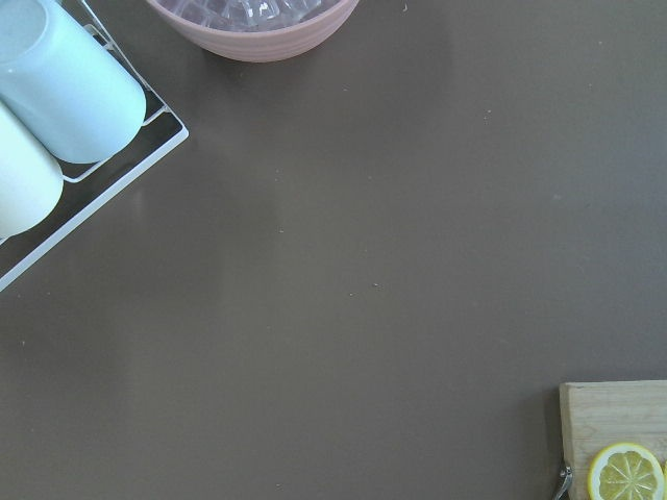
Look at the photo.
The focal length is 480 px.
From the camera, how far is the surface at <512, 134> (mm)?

The depth is 427 millimetres.

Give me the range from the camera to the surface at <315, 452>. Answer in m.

Approximately 0.381 metres.

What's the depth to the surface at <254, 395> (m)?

Somewhere near 0.387 metres.

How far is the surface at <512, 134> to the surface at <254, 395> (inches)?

approx 12.3 inches

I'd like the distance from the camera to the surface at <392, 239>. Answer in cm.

Looks like 41.0 centimetres.

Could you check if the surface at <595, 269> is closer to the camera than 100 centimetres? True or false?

true

